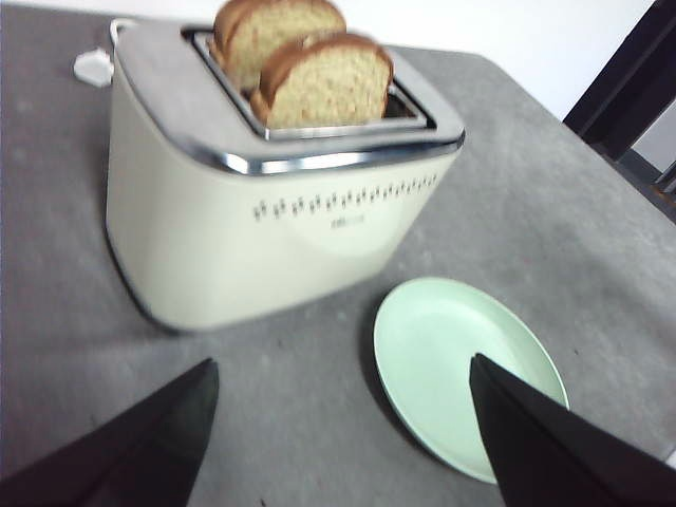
**Question:** How far the fingers are from the bread at column 327, row 78? No need to be exact. Don't use digits.
**Answer:** Two hundred thirty-eight millimetres.

**Question:** How far the fingers are from the plate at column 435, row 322? No need to be exact. Don't use digits.
**Answer:** Three hundred eighty-five millimetres.

**Question:** How far the fingers are from the toaster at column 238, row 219? No need to be exact. Don't use digits.
**Answer:** One hundred eighty-five millimetres.

